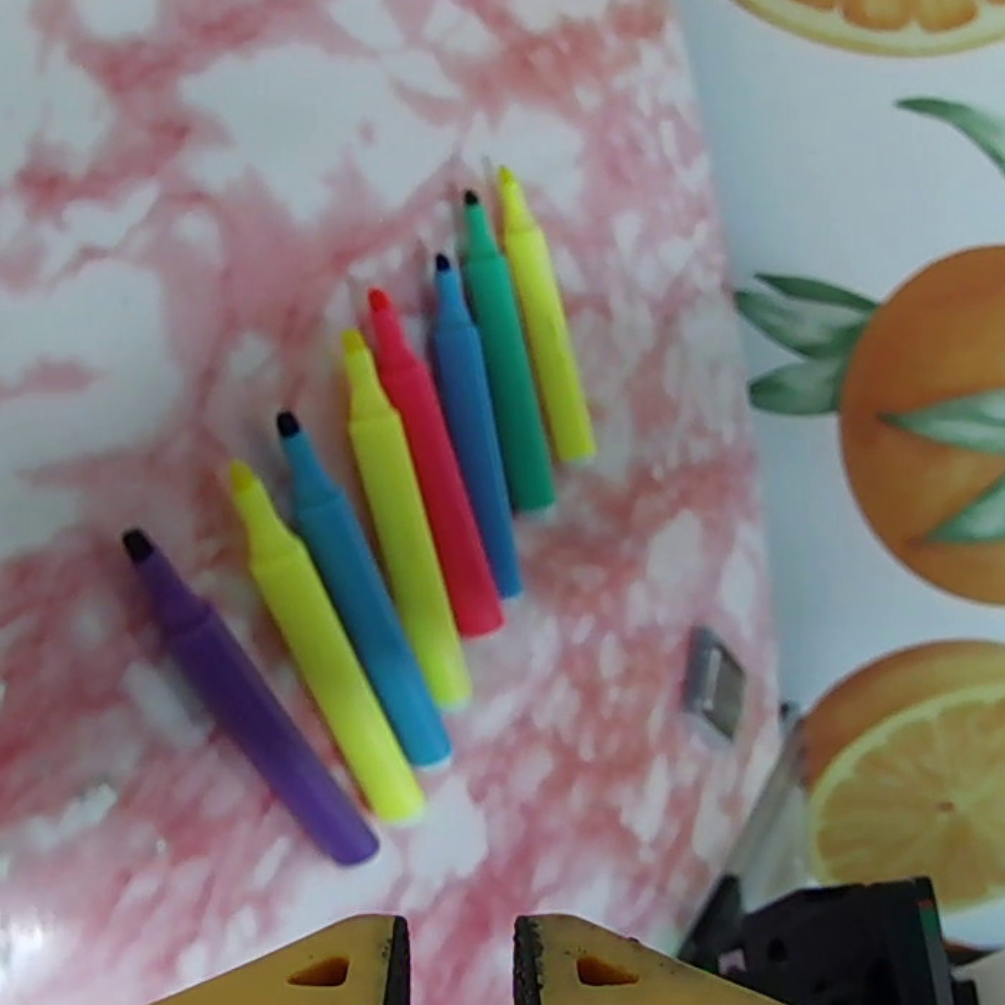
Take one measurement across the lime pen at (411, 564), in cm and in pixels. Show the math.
Real size ≈ 11.9 cm
Opposite edges: (348, 331), (451, 708)
Apparent size = √((451 − 348)² + (708 − 331)²) = 391 px
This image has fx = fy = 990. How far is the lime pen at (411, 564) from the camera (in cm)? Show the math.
Depth = focal length × real size / apparent size = 990 × 11.9 / 391 = 30.1 cm
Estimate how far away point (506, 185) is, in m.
0.357
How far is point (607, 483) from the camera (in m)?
0.436
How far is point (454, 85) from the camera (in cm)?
34.5
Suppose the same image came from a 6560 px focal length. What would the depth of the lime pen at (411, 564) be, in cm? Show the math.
Depth = focal length × real size / apparent size = 6560 × 11.9 / 391 = 199.7 cm
